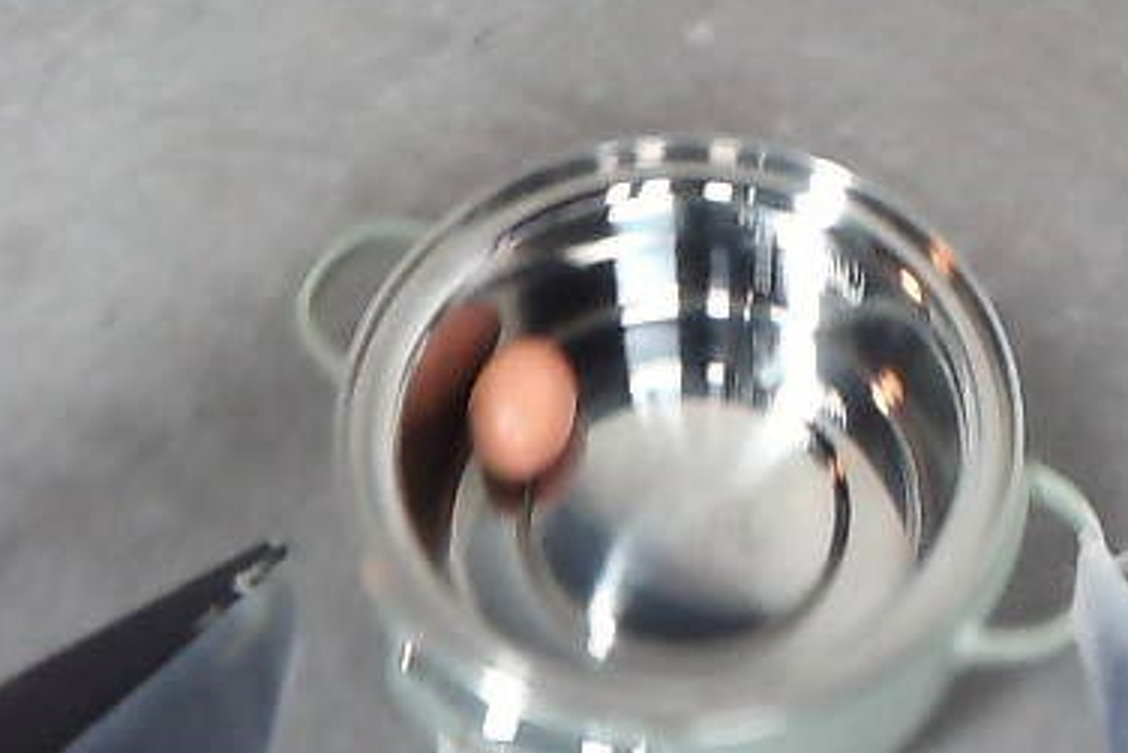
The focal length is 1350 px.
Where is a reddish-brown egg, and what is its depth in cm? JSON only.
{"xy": [526, 406], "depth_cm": 51.4}
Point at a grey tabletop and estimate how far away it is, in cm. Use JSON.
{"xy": [94, 112], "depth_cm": 70.2}
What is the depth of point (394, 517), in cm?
44.9
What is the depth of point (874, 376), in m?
0.520
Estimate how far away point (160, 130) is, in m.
0.696
